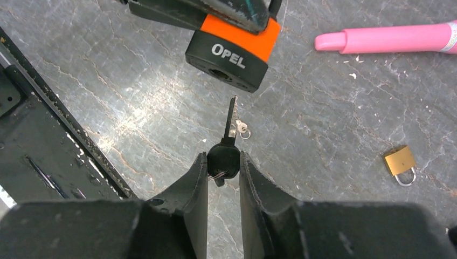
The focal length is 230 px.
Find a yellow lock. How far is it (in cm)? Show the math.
Position in the image: (399, 158)
Opposite edges: (390, 172), (415, 161)
Size in the image = √((415 - 390)² + (172 - 161)²) = 27 px
Real size ≈ 3.8 cm
Depth = focal length × real size / size in the image = 230 × 3.8 / 27 = 32.4 cm
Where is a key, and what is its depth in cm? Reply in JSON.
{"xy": [222, 156], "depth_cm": 13.3}
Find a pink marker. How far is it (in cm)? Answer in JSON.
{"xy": [434, 37], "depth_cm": 29.9}
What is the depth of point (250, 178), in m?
0.099
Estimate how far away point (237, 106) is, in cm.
33.3
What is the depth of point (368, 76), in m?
0.333
